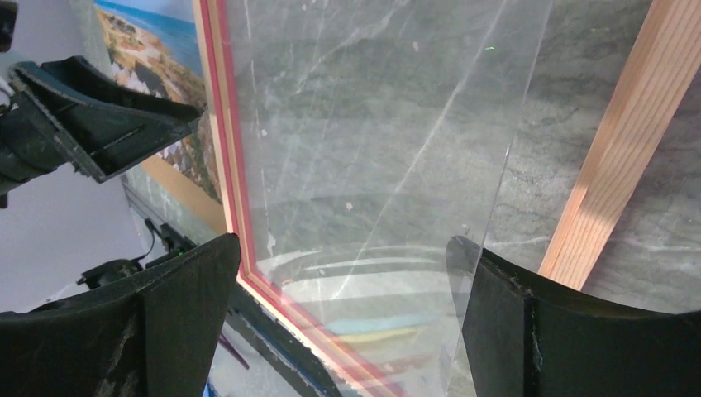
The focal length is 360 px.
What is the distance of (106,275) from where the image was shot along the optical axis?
0.52 m

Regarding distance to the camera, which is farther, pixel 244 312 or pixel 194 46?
pixel 244 312

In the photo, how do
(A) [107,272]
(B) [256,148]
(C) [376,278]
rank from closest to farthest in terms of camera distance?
(C) [376,278], (B) [256,148], (A) [107,272]

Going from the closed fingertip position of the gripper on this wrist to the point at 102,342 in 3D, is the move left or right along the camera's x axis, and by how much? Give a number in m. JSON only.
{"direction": "left", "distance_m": 0.044}

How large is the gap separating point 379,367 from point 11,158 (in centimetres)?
37.2

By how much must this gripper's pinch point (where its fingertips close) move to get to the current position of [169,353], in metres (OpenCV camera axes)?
(-0.044, 0.023, -0.055)

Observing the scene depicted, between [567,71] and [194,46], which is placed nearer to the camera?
[567,71]

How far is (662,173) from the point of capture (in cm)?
14.5

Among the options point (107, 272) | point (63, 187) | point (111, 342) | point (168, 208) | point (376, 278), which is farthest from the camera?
point (63, 187)

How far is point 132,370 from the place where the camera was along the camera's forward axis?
7.9 cm

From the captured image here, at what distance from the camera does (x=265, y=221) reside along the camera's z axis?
0.39 metres

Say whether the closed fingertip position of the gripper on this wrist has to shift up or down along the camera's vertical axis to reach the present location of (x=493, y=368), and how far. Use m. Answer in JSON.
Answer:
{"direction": "down", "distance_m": 0.029}

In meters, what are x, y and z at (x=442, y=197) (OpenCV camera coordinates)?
(0.053, 0.000, 0.222)

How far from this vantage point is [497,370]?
9.7 cm

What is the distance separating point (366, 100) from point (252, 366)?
0.53 m

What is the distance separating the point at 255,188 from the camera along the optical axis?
14.88 inches

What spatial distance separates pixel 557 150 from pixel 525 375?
12.2cm

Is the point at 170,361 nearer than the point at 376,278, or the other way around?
the point at 170,361

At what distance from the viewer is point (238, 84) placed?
1.081 ft

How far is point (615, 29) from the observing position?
0.14 metres

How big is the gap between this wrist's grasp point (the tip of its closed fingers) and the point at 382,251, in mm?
134

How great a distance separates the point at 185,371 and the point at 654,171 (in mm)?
188

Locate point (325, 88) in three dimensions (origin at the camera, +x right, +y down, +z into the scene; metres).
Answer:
(-0.023, -0.078, 0.257)

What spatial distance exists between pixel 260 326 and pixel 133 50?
40.7cm

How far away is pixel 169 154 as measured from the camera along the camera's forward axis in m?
0.50

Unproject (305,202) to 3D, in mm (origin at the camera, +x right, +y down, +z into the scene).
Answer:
(-47, 5, 325)

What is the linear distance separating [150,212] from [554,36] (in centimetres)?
74.7
